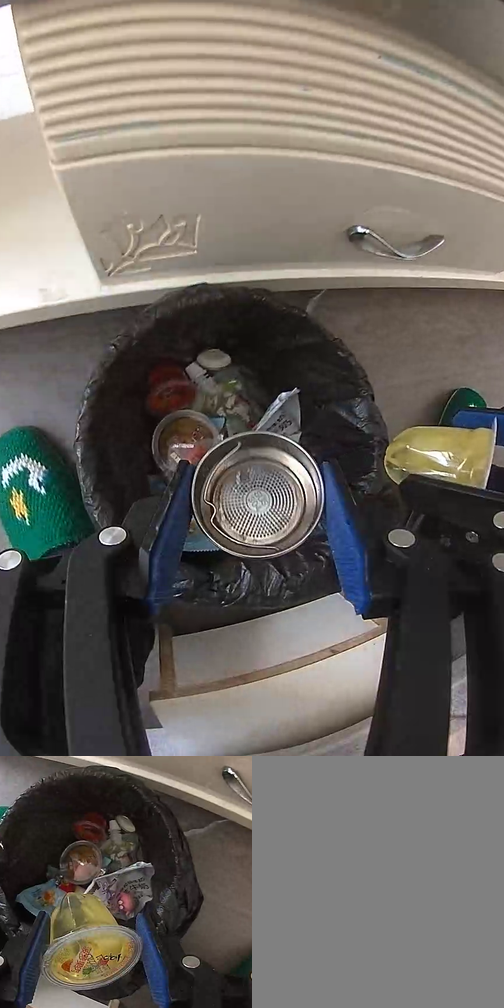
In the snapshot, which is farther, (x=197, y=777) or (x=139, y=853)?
(x=139, y=853)

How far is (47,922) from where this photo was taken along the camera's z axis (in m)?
0.108

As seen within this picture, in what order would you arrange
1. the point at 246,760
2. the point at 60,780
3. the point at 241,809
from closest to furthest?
the point at 246,760
the point at 60,780
the point at 241,809

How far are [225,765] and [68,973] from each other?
0.236 meters

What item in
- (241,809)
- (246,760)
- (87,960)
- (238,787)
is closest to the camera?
(87,960)

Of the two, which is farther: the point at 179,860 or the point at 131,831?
the point at 131,831

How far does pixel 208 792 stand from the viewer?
30.1cm

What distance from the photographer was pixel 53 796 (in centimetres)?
28.6

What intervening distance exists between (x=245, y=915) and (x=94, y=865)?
0.295m

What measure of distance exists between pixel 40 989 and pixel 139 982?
207mm

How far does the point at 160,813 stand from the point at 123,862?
15.3 centimetres

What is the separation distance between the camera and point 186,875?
26.2 centimetres

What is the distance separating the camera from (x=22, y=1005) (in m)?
0.064

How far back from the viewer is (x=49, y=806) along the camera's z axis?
30.2 centimetres

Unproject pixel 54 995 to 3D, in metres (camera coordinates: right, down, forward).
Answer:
(-0.117, 0.201, 0.367)

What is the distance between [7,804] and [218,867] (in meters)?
0.445

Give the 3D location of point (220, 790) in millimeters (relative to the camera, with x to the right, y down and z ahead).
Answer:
(127, -115, 277)

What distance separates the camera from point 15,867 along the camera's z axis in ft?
0.990

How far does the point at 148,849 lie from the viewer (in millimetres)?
341

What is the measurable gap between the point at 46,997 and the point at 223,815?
40.8 centimetres

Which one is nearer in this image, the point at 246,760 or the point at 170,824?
the point at 246,760

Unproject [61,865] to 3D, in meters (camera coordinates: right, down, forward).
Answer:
(-0.107, -0.027, 0.389)

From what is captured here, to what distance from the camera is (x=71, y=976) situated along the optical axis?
0.103m
